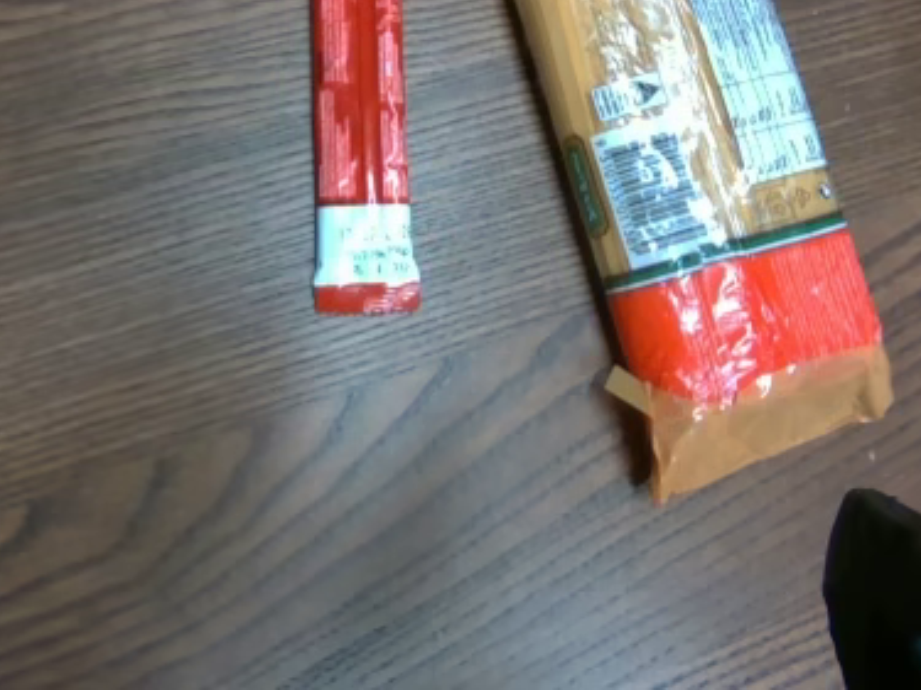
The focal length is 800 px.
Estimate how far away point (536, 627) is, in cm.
25.3
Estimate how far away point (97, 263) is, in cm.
24.5
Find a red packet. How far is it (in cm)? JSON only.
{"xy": [369, 276], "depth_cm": 25.0}
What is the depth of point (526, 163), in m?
0.270
